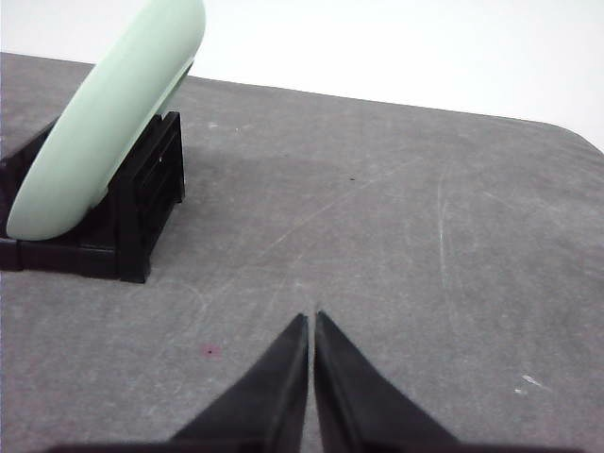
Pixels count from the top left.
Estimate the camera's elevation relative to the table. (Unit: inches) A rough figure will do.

8 inches.

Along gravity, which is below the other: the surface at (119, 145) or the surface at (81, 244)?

The surface at (81, 244).

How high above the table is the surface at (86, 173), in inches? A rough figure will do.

4 inches.

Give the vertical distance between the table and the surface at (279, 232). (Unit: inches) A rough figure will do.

0 inches.

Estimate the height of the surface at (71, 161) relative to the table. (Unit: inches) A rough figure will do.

4 inches.

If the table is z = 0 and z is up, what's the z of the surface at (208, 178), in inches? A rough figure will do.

0 inches.

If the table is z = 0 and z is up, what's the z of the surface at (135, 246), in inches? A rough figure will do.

1 inch.

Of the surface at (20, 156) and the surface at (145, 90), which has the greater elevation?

The surface at (145, 90).

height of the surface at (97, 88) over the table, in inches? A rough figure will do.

5 inches.

